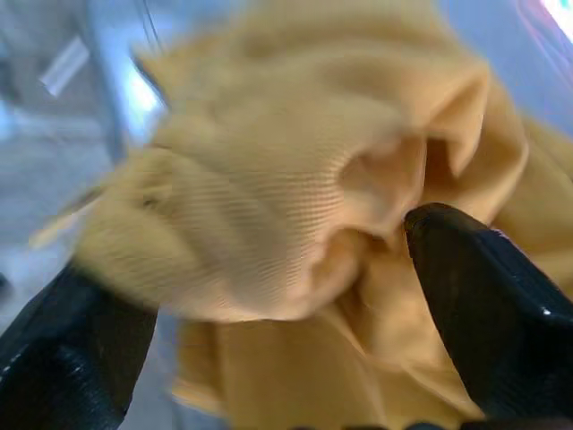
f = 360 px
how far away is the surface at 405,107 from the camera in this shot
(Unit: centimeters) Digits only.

8.3

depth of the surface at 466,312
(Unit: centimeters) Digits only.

7.3

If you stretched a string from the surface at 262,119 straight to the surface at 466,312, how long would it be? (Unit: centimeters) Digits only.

5.7

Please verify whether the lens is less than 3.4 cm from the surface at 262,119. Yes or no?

no

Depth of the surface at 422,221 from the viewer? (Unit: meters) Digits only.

0.092

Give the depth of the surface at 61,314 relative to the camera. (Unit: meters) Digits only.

0.057

